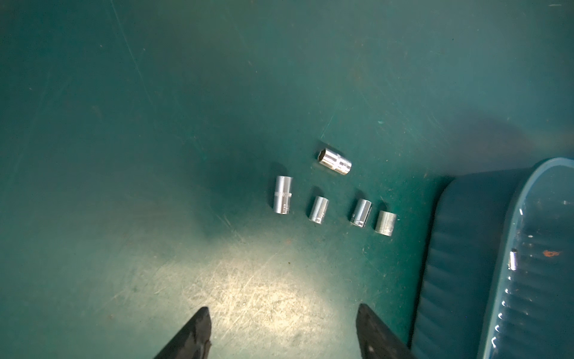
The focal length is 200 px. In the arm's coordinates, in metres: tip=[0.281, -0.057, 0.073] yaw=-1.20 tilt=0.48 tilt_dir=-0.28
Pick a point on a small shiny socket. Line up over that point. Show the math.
Small shiny socket: pixel (321, 202)
Spot straight below the gripper: (261, 250)
Error right in the image ≈ 0.046 m
Error up in the image ≈ 0.034 m
Image right, in the arm's axes = (cos(yaw), sin(yaw)) = (cos(-1.20), sin(-1.20)) = (0.362, -0.932)
Image up, in the arm's axes = (-sin(yaw), cos(yaw)) = (0.932, 0.362)
Move = error right × image right + error up × image up = 0.046 × (0.362, -0.932) + 0.034 × (0.932, 0.362) = (0.048, -0.031) m
Target = tip + move = (0.281, -0.057) + (0.048, -0.031) = (0.329, -0.088) m
Length of the move = √(0.048² + (-0.031)²) = 0.057 m
Lined up to begin with (within 0.02 m)? 0.057 ≥ 0.02, so no
